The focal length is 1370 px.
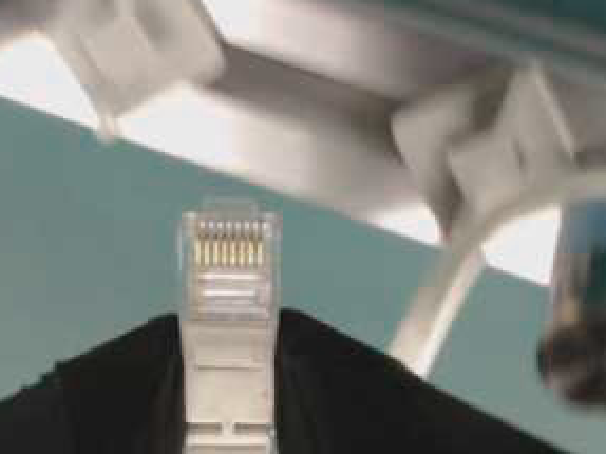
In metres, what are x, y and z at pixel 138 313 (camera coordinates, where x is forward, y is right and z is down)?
(0.236, -0.028, 0.015)

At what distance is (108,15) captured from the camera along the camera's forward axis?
0.184 meters

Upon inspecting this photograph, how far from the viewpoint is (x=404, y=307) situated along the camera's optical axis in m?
0.224

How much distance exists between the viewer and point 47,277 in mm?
238

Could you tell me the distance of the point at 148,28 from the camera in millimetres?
184

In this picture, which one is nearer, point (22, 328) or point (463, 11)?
point (463, 11)

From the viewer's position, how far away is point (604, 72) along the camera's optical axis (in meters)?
0.175

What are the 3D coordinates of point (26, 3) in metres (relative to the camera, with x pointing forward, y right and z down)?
(0.180, -0.036, -0.029)

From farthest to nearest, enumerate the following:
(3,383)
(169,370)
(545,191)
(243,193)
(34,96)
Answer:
(3,383) → (243,193) → (34,96) → (545,191) → (169,370)

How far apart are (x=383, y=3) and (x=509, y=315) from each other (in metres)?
0.064

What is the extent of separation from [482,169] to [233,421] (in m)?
0.046

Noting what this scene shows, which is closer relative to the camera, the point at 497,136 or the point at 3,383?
the point at 497,136

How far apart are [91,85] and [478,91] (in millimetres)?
52

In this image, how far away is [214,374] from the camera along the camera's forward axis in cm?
15.4

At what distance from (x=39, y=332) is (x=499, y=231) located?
0.101m

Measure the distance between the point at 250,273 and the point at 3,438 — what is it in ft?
0.182

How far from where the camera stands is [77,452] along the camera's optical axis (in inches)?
3.91

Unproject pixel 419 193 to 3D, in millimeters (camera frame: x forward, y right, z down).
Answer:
(183, 15, -4)

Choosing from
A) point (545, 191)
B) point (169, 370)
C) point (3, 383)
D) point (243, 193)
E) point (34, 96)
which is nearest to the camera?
point (169, 370)

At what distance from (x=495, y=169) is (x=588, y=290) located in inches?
1.63

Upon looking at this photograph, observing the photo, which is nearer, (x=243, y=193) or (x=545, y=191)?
(x=545, y=191)

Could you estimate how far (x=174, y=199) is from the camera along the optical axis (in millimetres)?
227

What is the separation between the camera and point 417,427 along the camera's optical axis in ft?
0.351
